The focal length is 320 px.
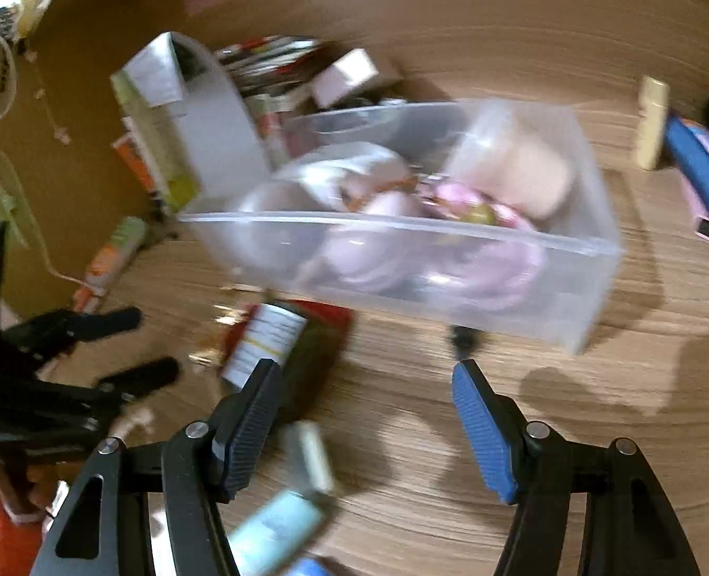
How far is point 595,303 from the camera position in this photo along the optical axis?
110mm

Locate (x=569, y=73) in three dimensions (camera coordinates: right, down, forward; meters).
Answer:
(0.221, -0.223, 0.224)

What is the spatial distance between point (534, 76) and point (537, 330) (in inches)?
10.98

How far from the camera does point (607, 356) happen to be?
0.436 ft

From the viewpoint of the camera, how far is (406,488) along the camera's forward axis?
12.5cm

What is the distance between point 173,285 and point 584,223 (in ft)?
1.083

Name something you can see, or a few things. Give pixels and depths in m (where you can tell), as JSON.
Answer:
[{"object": "white label", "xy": [276, 341], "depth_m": 0.141}, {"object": "cream bottle", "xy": [651, 126]}, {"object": "clear plastic bin", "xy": [554, 294]}]

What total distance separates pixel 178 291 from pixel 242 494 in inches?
7.77

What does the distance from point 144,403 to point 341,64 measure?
34.0 cm

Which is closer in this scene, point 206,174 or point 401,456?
point 401,456

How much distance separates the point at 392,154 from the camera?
22.4 cm

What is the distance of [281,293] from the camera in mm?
229

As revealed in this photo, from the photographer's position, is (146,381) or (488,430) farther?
(146,381)

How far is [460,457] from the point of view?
12.7cm

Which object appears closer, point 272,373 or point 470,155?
point 272,373

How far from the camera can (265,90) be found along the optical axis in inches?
10.77

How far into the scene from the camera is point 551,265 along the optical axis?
10.9 cm

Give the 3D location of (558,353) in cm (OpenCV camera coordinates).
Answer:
(10.8, 3.5, 14.5)
